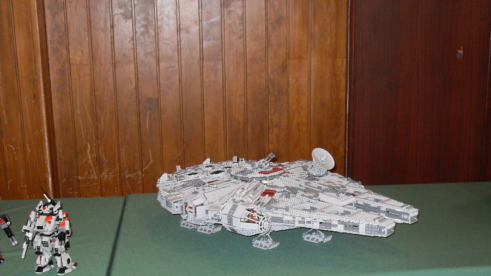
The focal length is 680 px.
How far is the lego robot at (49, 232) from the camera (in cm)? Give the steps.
Edge pixels: (44, 191), (57, 273)
True size: about 20.5 cm
Size in the image = sqrt((57 - 44)^2 + (273 - 191)^2) = 83 px
Depth = focal length * true size / size in the image = 680 * 20.5 / 83 = 168.0 cm
